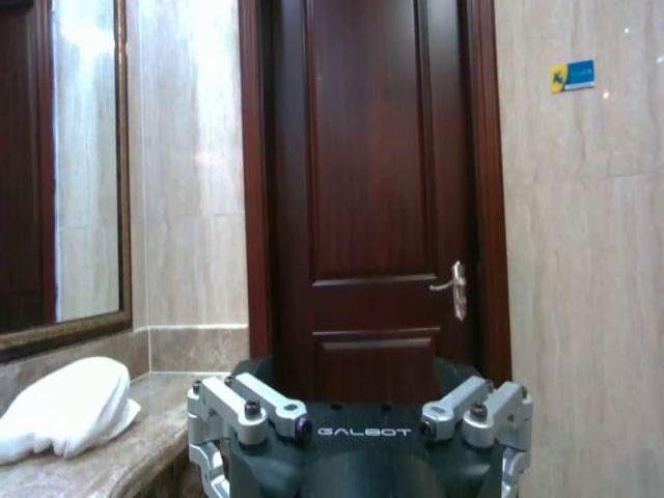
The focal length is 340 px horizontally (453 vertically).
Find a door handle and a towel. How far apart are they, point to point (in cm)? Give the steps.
Door handle: pixel (458, 282), depth ≈ 109.2 cm
Towel: pixel (79, 407), depth ≈ 67.2 cm
Gap in the image plane ≈ 92.0 cm
Depth gap = 109.2 - 67.2 = 42.0 cm
Distance = √(gap in the image plane² + depth gap²) = √(92.0² + 42.0²) = 101.1 cm
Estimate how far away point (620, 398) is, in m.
0.952
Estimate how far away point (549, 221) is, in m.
0.989
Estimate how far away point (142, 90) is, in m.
1.190
